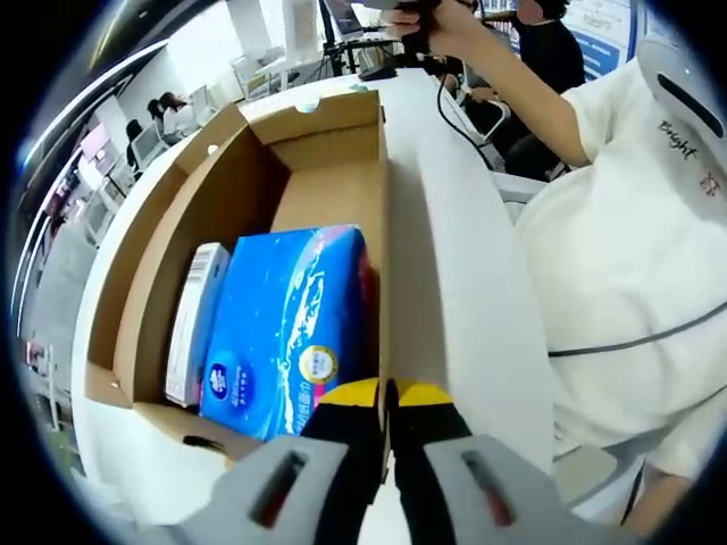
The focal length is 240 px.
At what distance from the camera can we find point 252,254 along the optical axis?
157 millimetres

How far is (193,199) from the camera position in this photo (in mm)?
153

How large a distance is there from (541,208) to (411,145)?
18.3cm

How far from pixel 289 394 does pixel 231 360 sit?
4.5 cm

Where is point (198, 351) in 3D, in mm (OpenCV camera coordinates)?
(-126, 52, 126)

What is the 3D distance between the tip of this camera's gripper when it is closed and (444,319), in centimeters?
7.4

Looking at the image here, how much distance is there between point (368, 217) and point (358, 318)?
11.7cm

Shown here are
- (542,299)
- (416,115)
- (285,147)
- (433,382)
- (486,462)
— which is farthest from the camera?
(416,115)

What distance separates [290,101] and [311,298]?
0.614m

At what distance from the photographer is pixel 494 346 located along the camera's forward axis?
0.520 ft

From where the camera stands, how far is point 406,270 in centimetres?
19.8

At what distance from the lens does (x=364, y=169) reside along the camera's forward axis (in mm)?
265

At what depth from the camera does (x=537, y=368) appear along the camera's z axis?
14.4 centimetres

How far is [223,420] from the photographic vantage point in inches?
4.22

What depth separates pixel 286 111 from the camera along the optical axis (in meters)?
0.205

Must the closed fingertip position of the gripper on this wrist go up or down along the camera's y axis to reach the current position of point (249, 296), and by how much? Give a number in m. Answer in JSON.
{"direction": "up", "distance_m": 0.037}

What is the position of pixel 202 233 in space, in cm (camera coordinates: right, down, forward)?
(-15.4, -3.7, 16.6)

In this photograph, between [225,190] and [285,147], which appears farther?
[285,147]

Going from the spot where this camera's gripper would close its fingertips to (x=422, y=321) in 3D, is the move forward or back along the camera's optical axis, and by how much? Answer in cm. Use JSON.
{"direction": "forward", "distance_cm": 5.1}

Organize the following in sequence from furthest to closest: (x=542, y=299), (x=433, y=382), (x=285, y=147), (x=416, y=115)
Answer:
(x=416, y=115) → (x=285, y=147) → (x=542, y=299) → (x=433, y=382)

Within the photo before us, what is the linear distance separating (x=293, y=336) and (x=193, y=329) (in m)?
0.080

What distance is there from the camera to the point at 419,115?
333 mm

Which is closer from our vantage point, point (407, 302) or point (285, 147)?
point (407, 302)

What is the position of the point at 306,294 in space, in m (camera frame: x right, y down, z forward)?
(-0.042, 0.011, 0.135)

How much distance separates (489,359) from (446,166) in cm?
21.7

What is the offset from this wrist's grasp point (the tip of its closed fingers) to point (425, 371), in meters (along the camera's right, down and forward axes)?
(0.035, 0.017, 0.033)
